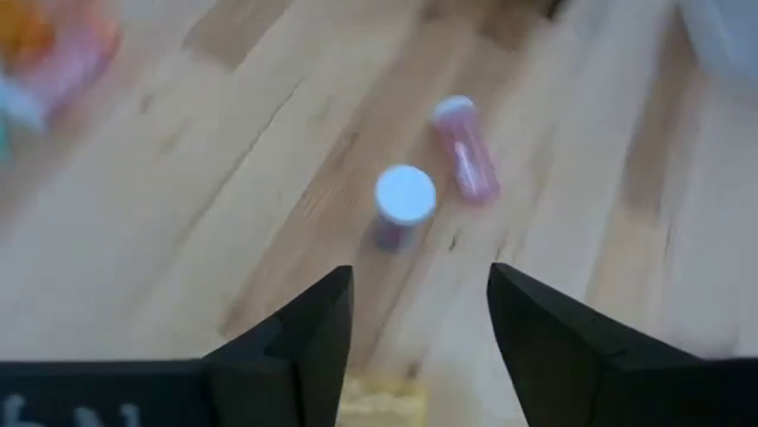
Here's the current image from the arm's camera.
side offset from the jaws to the pink bottle @ (467,160): Right 4.0 cm
side offset from the jaws to the upright white-capped bottle @ (404,197): Left 0.2 cm
lens-to-upright white-capped bottle @ (404,197) distance: 16.8 cm
the pink bottle @ (467,160) depth along approach from fingertips: 13.7 cm
